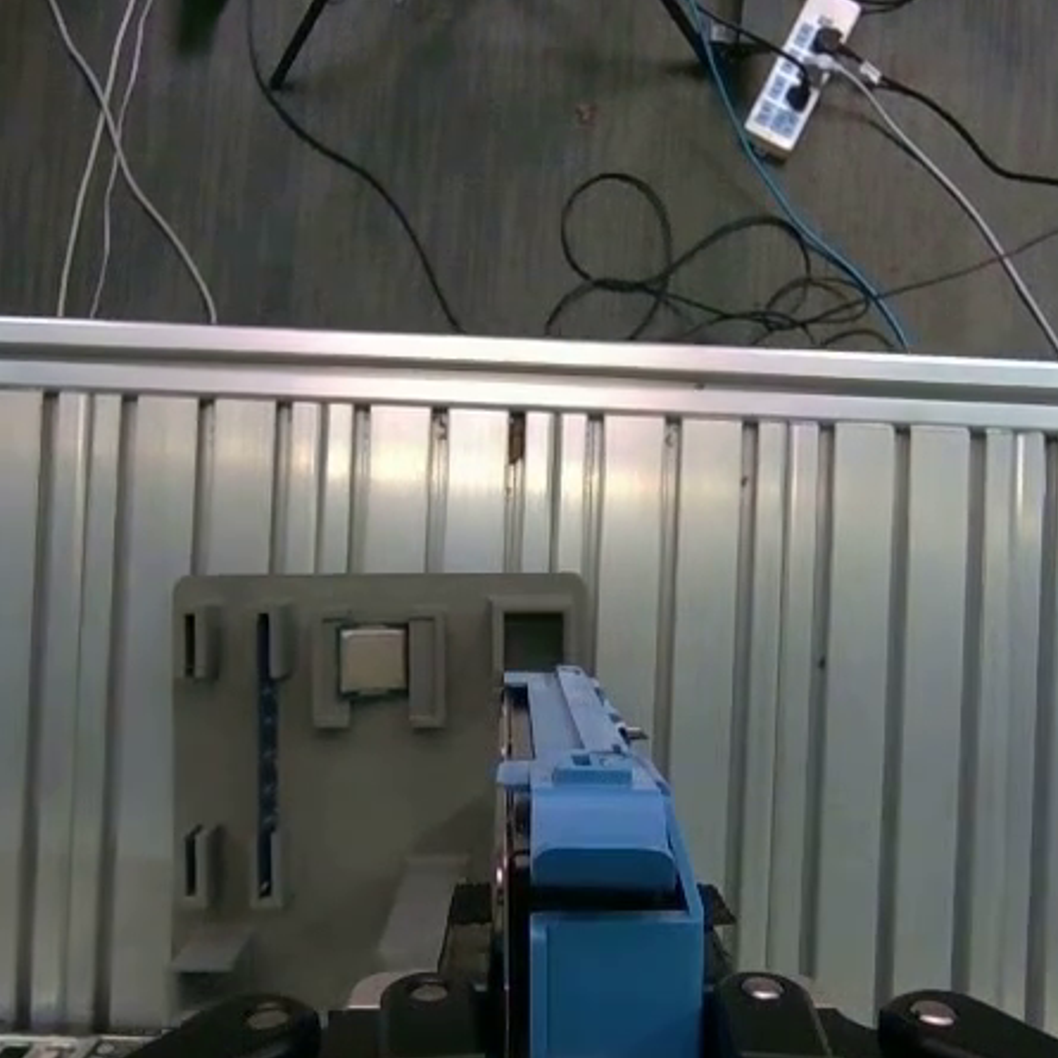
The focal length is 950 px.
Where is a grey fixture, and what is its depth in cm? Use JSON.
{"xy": [227, 792], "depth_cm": 47.0}
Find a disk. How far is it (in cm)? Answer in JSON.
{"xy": [597, 933], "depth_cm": 11.3}
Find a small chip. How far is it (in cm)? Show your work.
Pixel: (372, 662)
Opposite edges: (373, 626), (373, 695)
Apparent size = 695 − 626 = 69 px
Actual size ≈ 3.4 cm
Depth = focal length × actual size / apparent size = 950 × 3.4 / 69 = 46.8 cm
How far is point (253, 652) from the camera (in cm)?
45.6
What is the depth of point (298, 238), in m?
1.334
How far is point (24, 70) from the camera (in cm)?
133.6
